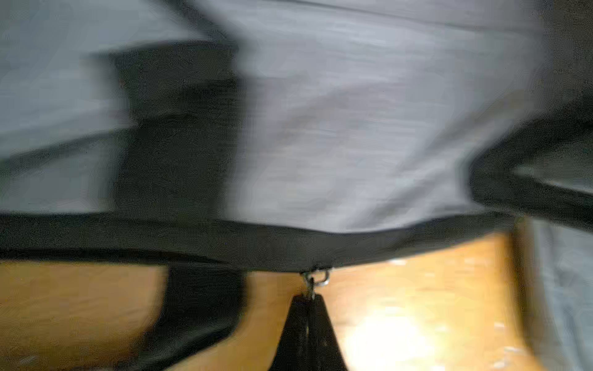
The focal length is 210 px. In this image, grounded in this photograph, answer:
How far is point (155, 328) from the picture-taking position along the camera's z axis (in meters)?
0.088

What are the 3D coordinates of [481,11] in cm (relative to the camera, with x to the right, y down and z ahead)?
(8.5, -7.5, 9.6)

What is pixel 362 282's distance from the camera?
0.100m

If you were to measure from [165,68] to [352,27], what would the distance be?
76 millimetres

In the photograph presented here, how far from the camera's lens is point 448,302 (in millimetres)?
106

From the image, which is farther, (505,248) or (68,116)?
(505,248)

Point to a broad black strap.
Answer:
[180,128]

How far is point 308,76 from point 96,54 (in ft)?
0.252

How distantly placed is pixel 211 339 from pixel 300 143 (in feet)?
0.286

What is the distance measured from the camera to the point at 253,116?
0.265ft

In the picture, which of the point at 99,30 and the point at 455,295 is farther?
the point at 455,295

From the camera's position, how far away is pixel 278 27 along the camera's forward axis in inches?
3.23

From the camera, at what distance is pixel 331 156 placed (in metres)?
0.084

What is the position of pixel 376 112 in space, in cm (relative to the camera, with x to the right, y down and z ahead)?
(3.3, -2.8, 8.7)

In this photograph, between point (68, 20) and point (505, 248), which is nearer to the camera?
point (68, 20)

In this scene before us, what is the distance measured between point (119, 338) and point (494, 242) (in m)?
0.184

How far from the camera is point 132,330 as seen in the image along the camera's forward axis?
8.6 centimetres

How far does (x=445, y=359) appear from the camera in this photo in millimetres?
102
